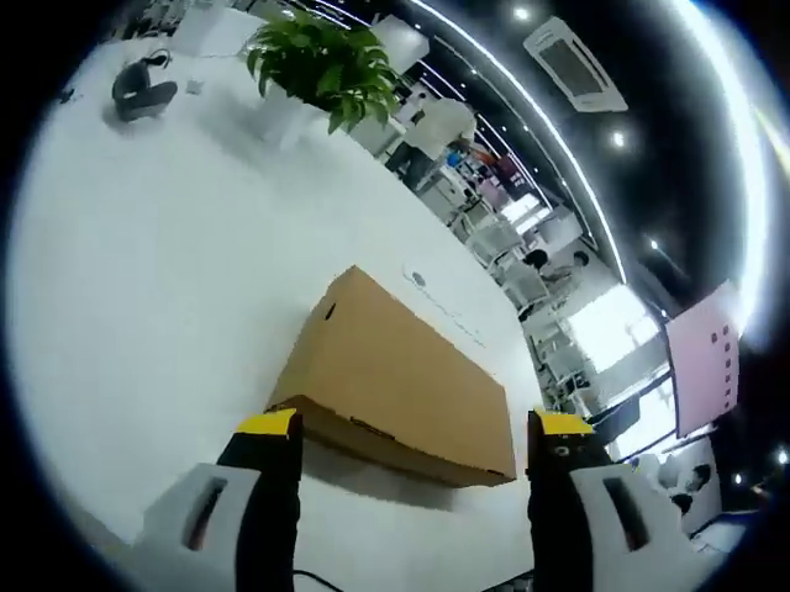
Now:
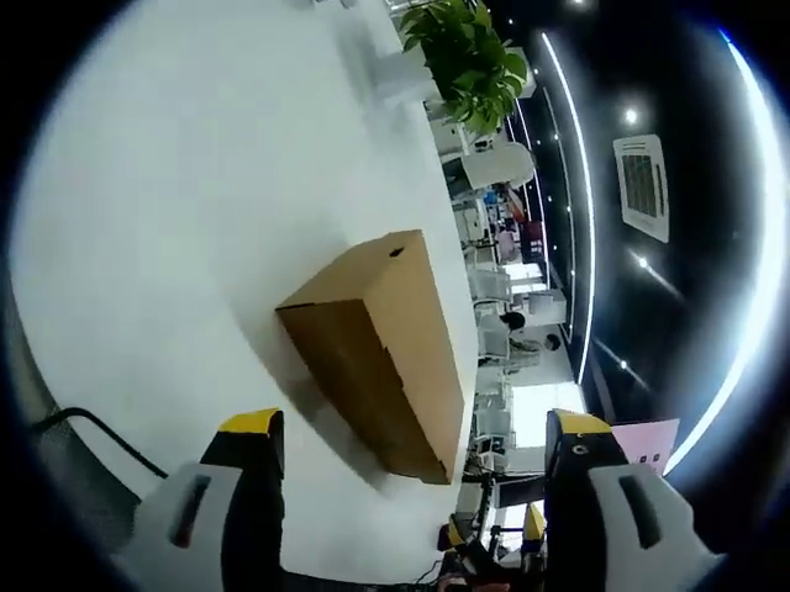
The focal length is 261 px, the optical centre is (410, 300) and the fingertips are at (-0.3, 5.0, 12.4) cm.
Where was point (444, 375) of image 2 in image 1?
[461, 378]
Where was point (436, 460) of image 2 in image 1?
[485, 471]
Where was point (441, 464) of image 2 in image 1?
[492, 471]
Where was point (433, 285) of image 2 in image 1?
[399, 305]
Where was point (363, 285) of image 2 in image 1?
[306, 369]
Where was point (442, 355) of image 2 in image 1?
[448, 361]
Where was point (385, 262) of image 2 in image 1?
[323, 328]
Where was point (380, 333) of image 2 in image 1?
[339, 410]
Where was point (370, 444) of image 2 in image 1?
[422, 477]
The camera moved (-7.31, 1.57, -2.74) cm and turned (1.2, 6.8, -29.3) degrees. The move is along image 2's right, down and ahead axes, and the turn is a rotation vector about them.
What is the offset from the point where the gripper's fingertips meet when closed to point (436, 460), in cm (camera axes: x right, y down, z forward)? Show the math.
In image 1: (485, 471)
Lens distortion: too large to triangulate
Depth ≈ 25.1 cm
Right of the camera ≈ 2.9 cm
Down from the camera ≈ 17.9 cm
Offset = (right, down, depth) - fingertips = (2.9, 17.9, 25.1) - (-0.3, 5.0, 12.4) = (3.2, 12.9, 12.7) cm
Is that point where the fingertips would close? no
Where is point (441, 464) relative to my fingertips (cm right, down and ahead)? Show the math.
In image 1: (492, 471)
Lens distortion: too large to triangulate
Depth ≈ 25.8 cm
Right of the camera ≈ 3.6 cm
Down from the camera ≈ 19.0 cm
Offset = (right, down, depth) - fingertips = (3.6, 19.0, 25.8) - (-0.3, 5.0, 12.4) = (3.9, 14.0, 13.4) cm
Is that point where the fingertips would close? no
